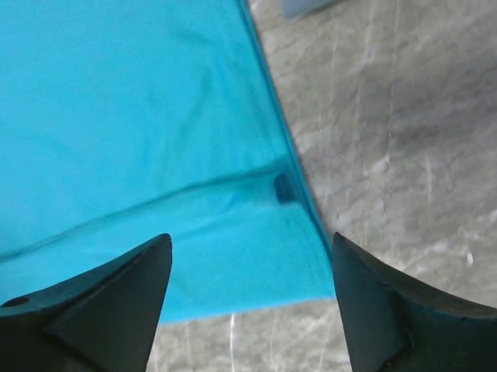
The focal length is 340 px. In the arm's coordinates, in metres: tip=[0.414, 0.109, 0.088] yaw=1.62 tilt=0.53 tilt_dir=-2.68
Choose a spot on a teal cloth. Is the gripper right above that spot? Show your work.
Teal cloth: pixel (135, 127)
Going straight down, the gripper lands at: (280, 188)
Offset right in the picture: about -0.096 m
Offset up in the picture: about 0.036 m
Picture right, in the arm's axes = (cos(yaw), sin(yaw)) = (cos(1.62), sin(1.62)) = (-0.049, 0.999)
Picture up, in the arm's axes = (-sin(yaw), cos(yaw)) = (-0.999, -0.049)
Move = offset right * picture right + offset up * picture up = -0.096 * (-0.049, 0.999) + 0.036 * (-0.999, -0.049) = (-0.031, -0.098) m
Goal = tip + move = (0.414, 0.109) + (-0.031, -0.098) = (0.383, 0.011) m
Length of the move = sqrt((-0.031)^2 + (-0.098)^2) = 0.103 m
Lined up (within 0.02 m)? 0.103 >= 0.02, so no
